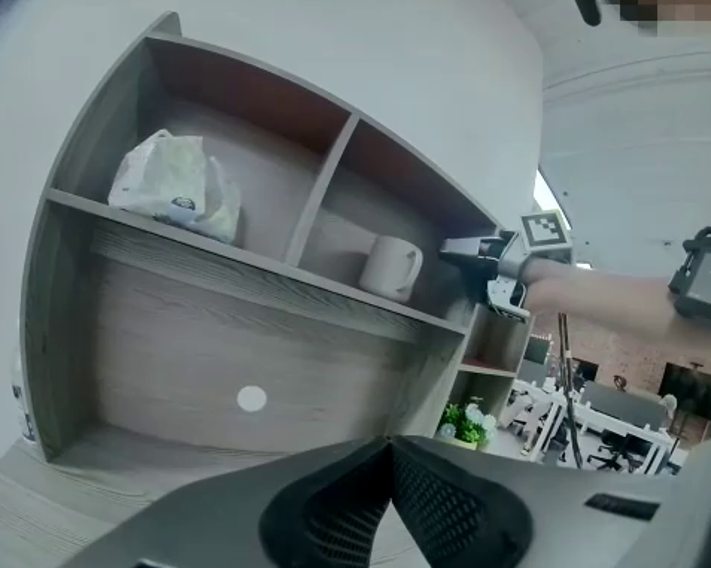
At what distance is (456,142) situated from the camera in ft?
1.63

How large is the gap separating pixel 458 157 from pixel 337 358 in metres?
0.55

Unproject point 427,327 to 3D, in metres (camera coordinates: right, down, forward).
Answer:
(0.151, 0.091, 0.451)

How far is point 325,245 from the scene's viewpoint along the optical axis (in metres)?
0.39

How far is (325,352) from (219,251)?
0.840ft

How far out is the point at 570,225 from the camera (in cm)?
173.0

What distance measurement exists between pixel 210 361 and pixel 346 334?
9.33 inches

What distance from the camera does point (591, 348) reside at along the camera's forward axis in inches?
112.56

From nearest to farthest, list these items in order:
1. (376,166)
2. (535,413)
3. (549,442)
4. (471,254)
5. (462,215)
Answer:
1. (471,254)
2. (376,166)
3. (462,215)
4. (549,442)
5. (535,413)

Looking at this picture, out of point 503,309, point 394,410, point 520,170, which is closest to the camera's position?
point 503,309

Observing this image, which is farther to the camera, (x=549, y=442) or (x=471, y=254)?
(x=549, y=442)

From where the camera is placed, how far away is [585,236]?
2145 mm

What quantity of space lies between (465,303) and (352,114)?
35.3 cm

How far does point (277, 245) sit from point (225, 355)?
0.644 ft

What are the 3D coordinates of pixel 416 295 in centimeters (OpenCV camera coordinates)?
(13.0, 2.4, 46.5)

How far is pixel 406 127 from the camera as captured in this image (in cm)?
44.2

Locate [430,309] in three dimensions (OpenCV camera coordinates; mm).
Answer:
(161, 53, 464)

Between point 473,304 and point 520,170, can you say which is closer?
point 473,304

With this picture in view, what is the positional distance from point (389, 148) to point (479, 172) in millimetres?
381

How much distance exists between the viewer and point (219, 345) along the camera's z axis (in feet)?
1.09

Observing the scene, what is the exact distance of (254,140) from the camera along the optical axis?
13.26 inches

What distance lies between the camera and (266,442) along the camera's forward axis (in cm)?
35.8

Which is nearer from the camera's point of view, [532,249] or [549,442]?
[532,249]
